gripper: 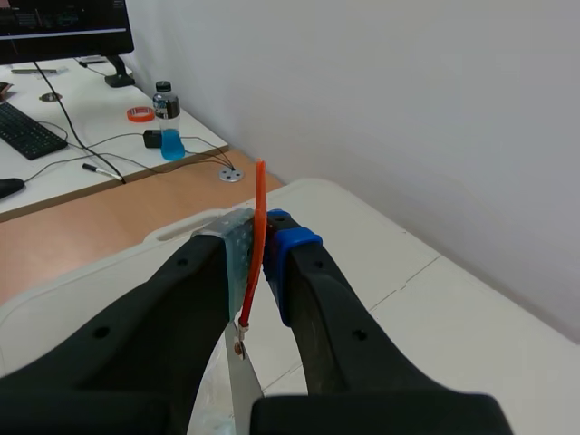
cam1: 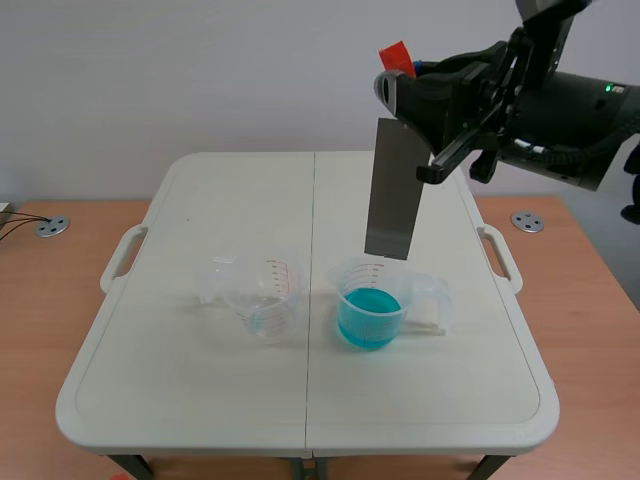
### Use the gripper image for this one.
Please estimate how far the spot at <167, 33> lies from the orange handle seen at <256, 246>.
1328 mm.

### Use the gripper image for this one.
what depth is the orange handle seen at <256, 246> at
118 mm.

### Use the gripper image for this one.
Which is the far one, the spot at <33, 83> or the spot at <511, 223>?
The spot at <33, 83>.

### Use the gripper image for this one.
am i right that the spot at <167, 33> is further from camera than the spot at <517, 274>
Yep.

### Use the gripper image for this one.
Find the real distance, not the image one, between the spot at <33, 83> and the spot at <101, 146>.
628 mm.

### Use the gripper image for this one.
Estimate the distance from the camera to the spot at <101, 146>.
1073 mm.

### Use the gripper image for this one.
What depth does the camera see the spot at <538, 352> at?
422 mm.

